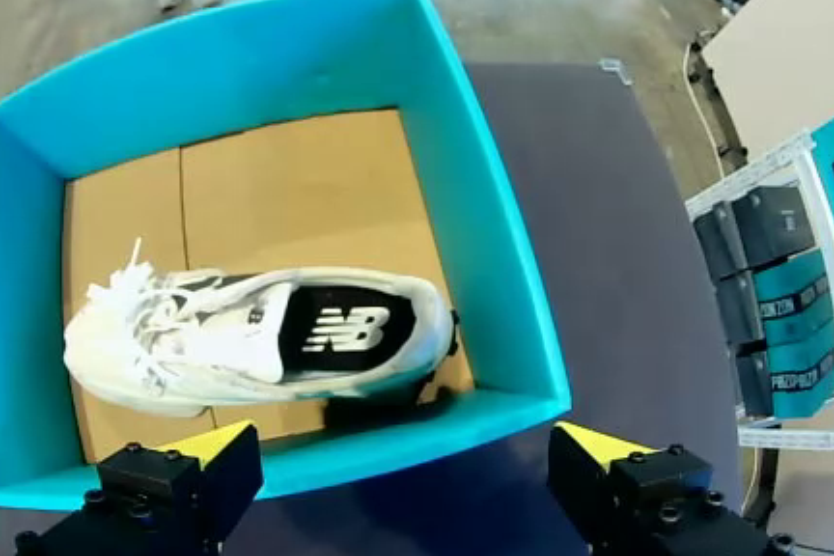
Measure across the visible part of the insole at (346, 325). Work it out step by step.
Physical size ≈ 4.7 cm
Edge pixels: (346, 286), (346, 371)
Size in pixels = 371 - 286 = 85 px
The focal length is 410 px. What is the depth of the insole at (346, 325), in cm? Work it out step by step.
Distance = focal length × physical size / size in pixels = 410 × 4.7 / 85 = 22.7 cm
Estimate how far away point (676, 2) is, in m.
1.83
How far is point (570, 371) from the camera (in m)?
0.33
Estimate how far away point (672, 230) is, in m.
0.39
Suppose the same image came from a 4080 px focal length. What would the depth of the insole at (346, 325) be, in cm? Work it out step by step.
Distance = focal length × physical size / size in pixels = 4080 × 4.7 / 85 = 225.6 cm
